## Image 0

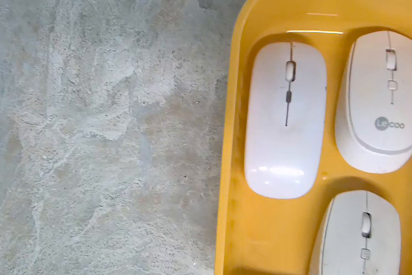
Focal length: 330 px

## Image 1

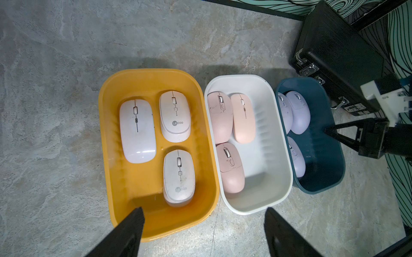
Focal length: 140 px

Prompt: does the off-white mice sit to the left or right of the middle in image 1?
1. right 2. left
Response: 2. left

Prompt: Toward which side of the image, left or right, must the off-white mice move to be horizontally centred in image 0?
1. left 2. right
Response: 1. left

